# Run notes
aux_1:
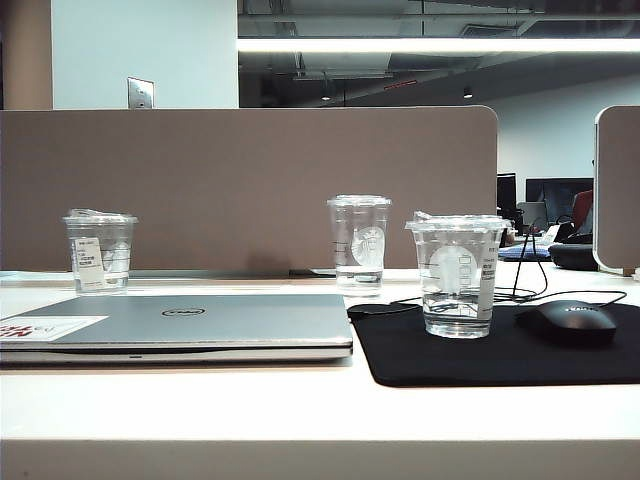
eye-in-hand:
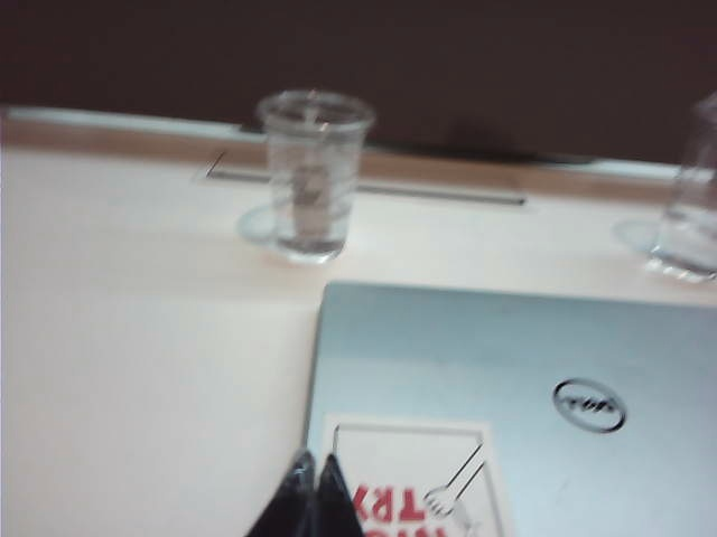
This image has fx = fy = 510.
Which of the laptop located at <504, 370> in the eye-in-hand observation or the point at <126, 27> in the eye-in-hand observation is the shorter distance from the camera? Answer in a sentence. Of the point at <126, 27> in the eye-in-hand observation and the laptop located at <504, 370> in the eye-in-hand observation, the one nearer the lens is the laptop located at <504, 370> in the eye-in-hand observation.
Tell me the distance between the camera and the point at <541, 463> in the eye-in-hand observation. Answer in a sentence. From the look of it, the point at <541, 463> in the eye-in-hand observation is 262 millimeters from the camera.
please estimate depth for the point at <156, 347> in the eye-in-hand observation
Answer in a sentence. Measured from the camera, the point at <156, 347> in the eye-in-hand observation is 333 millimeters away.
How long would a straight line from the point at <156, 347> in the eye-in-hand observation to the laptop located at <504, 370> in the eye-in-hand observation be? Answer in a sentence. The laptop located at <504, 370> in the eye-in-hand observation lies at a distance from the point at <156, 347> in the eye-in-hand observation of about 224 millimeters.
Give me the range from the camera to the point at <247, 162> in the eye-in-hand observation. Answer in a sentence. The distance between the camera and the point at <247, 162> in the eye-in-hand observation comes out to 628 millimeters.
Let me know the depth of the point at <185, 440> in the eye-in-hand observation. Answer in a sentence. The camera is separated from the point at <185, 440> in the eye-in-hand observation by 275 millimeters.
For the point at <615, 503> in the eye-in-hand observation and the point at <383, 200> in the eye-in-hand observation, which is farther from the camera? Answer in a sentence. When the point at <615, 503> in the eye-in-hand observation and the point at <383, 200> in the eye-in-hand observation are compared by camera distance, the farther is the point at <383, 200> in the eye-in-hand observation.
